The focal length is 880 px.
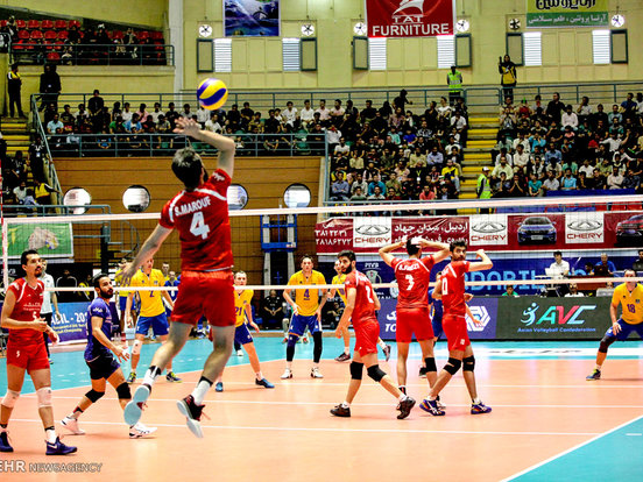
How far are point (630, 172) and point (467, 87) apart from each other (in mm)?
9536

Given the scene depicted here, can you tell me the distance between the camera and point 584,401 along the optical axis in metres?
12.1

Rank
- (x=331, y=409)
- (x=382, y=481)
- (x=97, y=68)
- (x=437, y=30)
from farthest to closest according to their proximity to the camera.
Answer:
1. (x=97, y=68)
2. (x=437, y=30)
3. (x=331, y=409)
4. (x=382, y=481)

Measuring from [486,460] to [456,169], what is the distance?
1954 centimetres

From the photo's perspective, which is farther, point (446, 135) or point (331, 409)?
point (446, 135)

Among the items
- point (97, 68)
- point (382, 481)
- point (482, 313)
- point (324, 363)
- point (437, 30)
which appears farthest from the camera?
point (97, 68)

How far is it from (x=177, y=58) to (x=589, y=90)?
1573 centimetres

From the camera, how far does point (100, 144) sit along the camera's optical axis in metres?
28.6

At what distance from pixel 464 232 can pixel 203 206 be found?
675 inches

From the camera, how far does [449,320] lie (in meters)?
11.4

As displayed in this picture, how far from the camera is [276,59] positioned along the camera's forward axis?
1357 inches

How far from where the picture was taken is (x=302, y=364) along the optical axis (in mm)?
17756

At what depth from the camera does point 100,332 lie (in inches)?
405

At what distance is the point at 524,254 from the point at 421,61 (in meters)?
13.5

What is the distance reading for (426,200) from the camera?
25419mm

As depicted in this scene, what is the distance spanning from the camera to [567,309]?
21.5 metres

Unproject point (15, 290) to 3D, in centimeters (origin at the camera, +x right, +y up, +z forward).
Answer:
(-326, -53, 944)

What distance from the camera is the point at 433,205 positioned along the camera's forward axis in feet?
44.4

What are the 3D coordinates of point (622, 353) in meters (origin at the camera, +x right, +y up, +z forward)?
(6.35, -2.37, 18.55)

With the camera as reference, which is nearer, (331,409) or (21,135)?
(331,409)

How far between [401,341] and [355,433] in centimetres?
201

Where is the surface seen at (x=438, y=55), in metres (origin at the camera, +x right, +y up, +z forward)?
(4.52, 7.18, 34.04)

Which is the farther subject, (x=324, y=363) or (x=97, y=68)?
(x=97, y=68)
